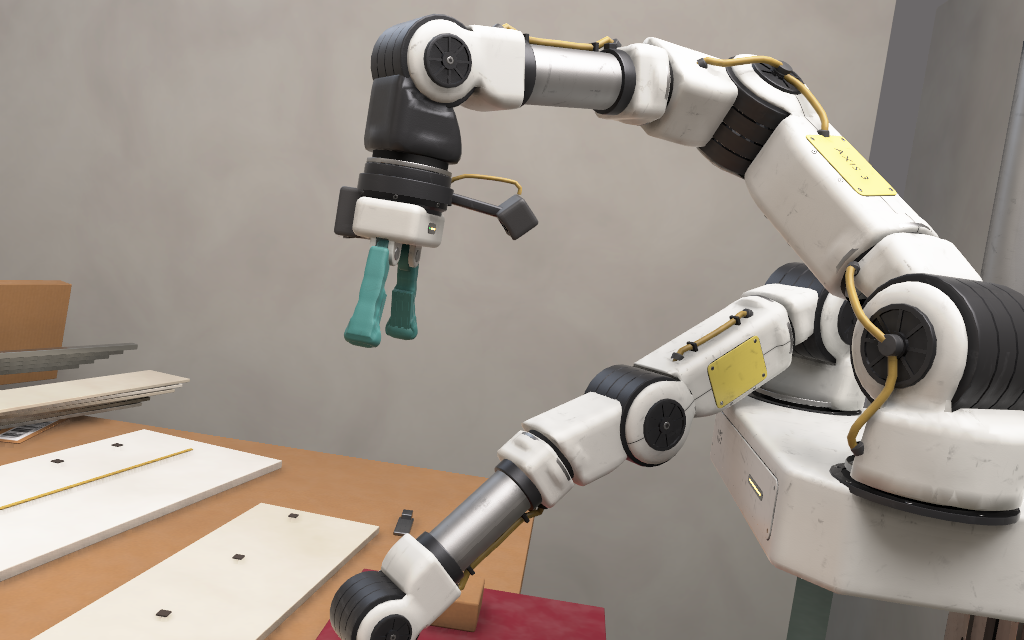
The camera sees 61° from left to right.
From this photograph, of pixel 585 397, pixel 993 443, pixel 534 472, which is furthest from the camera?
pixel 585 397

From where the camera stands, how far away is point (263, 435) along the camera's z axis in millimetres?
2773

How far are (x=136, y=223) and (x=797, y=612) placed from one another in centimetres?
277.8

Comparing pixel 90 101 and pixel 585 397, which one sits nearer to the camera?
pixel 585 397

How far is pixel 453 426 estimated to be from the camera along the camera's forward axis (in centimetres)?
271.9

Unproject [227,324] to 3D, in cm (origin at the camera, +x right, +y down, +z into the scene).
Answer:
(-89.6, 1.4, 275.1)

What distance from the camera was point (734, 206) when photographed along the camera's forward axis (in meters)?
2.590

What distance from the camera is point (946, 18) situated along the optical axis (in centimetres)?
270.8

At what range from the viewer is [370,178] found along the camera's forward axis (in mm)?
614

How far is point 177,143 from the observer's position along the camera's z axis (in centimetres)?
271.3

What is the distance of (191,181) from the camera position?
2.720m

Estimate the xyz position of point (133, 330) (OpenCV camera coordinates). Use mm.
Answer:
(-1204, 33, 2778)

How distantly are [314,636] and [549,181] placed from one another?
1.705 m

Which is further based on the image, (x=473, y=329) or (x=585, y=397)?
(x=473, y=329)

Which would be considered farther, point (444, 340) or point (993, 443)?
point (444, 340)

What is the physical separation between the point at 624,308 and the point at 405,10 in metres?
1.111

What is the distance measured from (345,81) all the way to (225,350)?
0.919 metres

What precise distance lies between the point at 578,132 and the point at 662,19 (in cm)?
40.5

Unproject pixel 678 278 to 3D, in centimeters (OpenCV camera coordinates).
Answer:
(50.0, -12.5, 262.2)

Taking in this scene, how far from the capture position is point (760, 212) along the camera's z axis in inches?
101.79

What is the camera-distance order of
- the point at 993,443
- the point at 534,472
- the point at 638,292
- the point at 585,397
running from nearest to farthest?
1. the point at 993,443
2. the point at 534,472
3. the point at 585,397
4. the point at 638,292

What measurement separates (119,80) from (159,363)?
35.02 inches

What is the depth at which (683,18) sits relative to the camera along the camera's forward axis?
2.556m
